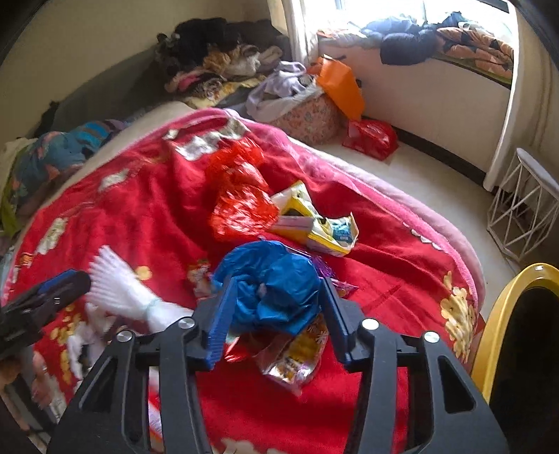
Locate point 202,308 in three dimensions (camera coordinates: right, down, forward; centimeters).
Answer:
(-3.4, 3.6, 8.7)

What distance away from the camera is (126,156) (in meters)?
0.47

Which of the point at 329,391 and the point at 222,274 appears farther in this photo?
the point at 222,274

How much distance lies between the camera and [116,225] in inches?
9.77

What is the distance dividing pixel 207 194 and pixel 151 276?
0.363 ft

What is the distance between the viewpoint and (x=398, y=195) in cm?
23.1

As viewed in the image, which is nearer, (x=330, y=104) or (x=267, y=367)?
(x=267, y=367)

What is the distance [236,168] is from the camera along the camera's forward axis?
0.22 meters

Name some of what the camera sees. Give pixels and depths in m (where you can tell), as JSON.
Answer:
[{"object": "yellow bin", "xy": [491, 336]}, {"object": "crumpled blue plastic bag", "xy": [276, 279], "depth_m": 0.126}]

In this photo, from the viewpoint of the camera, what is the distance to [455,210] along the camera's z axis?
2.592ft

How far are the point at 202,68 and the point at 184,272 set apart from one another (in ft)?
5.16

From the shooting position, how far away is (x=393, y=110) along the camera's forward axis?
112.8cm

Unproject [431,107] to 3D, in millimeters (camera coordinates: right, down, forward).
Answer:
(890, -701, 890)

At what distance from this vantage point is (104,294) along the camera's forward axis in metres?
0.14

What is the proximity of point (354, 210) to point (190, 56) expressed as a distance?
1.60 meters

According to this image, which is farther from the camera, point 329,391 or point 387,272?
point 387,272

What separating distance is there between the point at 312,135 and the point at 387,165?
491mm

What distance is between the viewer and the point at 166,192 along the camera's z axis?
0.921 feet
